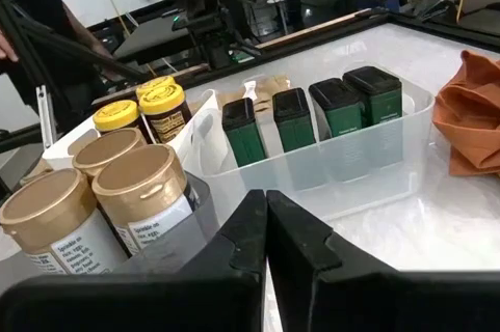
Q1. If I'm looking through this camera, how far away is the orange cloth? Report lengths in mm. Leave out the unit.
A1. 297

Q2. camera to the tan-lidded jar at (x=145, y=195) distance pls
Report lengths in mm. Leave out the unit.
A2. 205

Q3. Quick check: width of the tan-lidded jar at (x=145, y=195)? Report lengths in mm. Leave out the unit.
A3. 54

